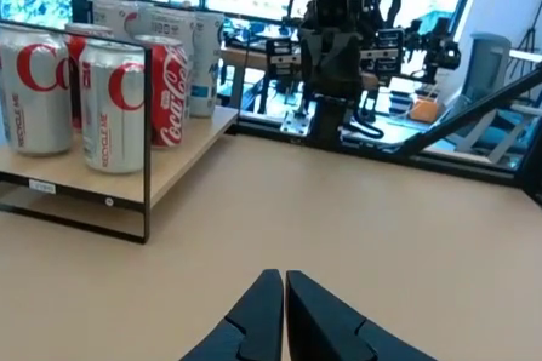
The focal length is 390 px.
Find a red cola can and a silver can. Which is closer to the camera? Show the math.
Red cola can: pixel (171, 81), depth ≈ 43.5 cm
Silver can: pixel (209, 28), depth ≈ 56.3 cm
Comparison: 43.5 < 56.3
Answer: red cola can
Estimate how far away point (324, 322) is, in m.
0.073
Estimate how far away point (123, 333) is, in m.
0.265
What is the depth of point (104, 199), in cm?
35.7
